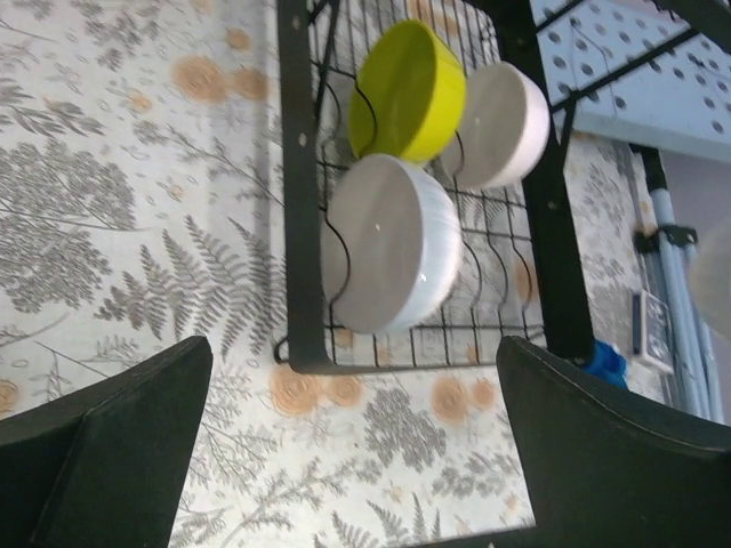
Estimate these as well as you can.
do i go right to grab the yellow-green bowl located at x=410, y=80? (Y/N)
Y.

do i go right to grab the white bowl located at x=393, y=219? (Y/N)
Y.

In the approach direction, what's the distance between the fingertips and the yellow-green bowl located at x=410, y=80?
I'd say 29.7 centimetres.

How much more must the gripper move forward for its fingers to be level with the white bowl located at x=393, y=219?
About 17.0 centimetres, forward only.

